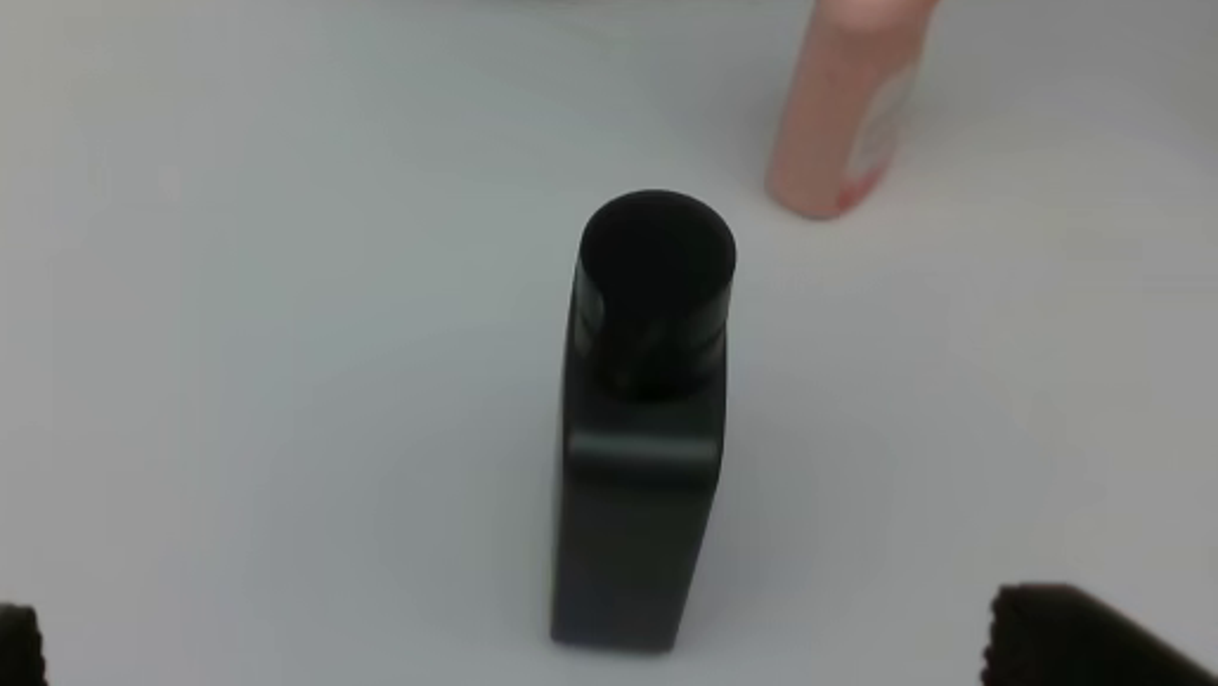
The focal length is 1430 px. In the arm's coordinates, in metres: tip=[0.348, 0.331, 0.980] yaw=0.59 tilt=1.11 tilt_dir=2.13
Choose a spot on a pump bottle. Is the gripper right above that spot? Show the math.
Pump bottle: at (644, 448)
Going straight down, the gripper lands: below the picture
Gap right in the picture ≈ 0.042 m
Gap up in the picture ≈ 0.107 m
Picture right, in the arm's axes = (cos(yaw), sin(yaw)) = (cos(0.59), sin(0.59)) = (0.831, 0.556)
Picture up, in the arm's axes = (-sin(yaw), cos(yaw)) = (-0.556, 0.831)
Move = gap right * picture right + gap up * picture up = 0.042 * (0.831, 0.556) + 0.107 * (-0.556, 0.831) = (-0.025, 0.112) m
Goal = tip + move = (0.348, 0.331) + (-0.025, 0.112) = (0.323, 0.443) m
Length of the move = sqrt((-0.025)^2 + 0.112^2) = 0.115 m
Lined up (within 0.02 m)? 0.115 >= 0.02, so no
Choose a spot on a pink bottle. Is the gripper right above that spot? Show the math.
Pink bottle: at (859, 57)
Going straight down, the gripper lands: below the picture
Gap right in the picture ≈ 0.117 m
Gap up in the picture ≈ 0.252 m
Picture right, in the arm's axes = (cos(yaw), sin(yaw)) = (cos(0.59), sin(0.59)) = (0.831, 0.556)
Picture up, in the arm's axes = (-sin(yaw), cos(yaw)) = (-0.556, 0.831)
Move = gap right * picture right + gap up * picture up = 0.117 * (0.831, 0.556) + 0.252 * (-0.556, 0.831) = (-0.043, 0.274) m
Goal = tip + move = (0.348, 0.331) + (-0.043, 0.274) = (0.305, 0.605) m
Length of the move = sqrt((-0.043)^2 + 0.274^2) = 0.277 m
Lined up (within 0.02 m)? 0.277 >= 0.02, so no
